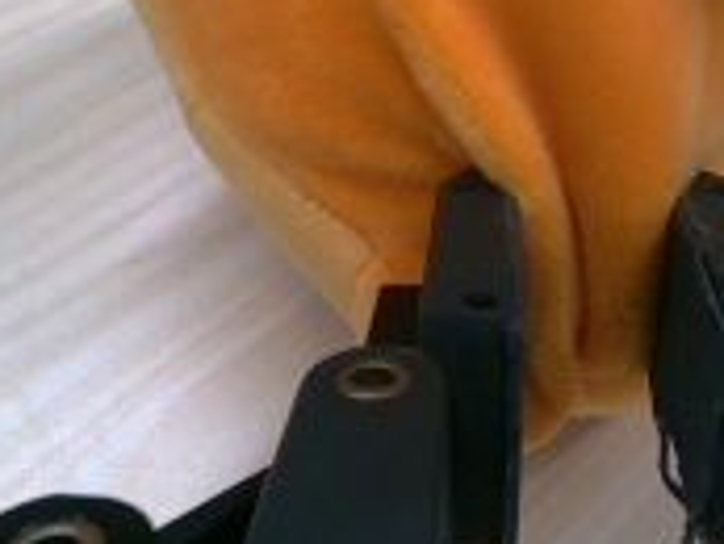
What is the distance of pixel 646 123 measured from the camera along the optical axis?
8.4cm

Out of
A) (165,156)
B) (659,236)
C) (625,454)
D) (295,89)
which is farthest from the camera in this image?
(165,156)

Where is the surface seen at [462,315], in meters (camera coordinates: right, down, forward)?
(0.008, 0.004, 0.075)

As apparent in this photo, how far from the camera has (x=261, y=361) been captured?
0.162 meters

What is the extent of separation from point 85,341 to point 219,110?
0.186ft

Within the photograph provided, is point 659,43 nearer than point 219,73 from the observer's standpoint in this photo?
Yes

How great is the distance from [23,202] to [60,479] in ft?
0.187

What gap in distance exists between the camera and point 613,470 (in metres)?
0.151

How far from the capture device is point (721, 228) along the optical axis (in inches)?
3.30

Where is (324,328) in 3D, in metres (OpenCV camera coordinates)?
(-0.006, 0.010, 0.166)

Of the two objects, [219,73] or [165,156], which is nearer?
[219,73]

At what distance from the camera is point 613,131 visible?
0.279 ft

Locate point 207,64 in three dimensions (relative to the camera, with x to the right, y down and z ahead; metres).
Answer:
(-0.020, -0.028, 0.124)

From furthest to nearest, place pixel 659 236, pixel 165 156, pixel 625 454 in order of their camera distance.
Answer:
pixel 165 156 → pixel 625 454 → pixel 659 236

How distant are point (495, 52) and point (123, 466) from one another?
0.096 m

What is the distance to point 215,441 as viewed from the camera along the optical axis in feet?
0.506

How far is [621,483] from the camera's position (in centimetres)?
14.9

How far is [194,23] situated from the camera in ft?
0.403

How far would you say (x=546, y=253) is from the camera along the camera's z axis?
93mm

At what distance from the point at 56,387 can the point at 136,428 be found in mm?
16

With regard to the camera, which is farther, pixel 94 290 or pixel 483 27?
pixel 94 290

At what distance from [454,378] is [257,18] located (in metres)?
0.061
